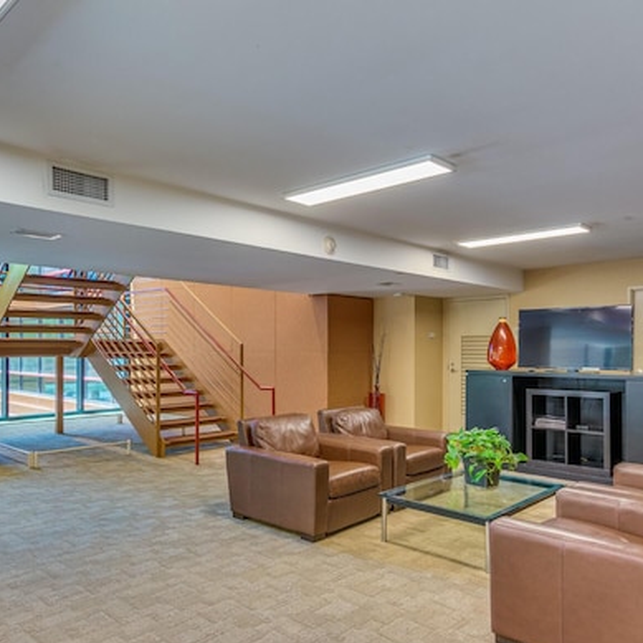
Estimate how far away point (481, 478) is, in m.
4.172
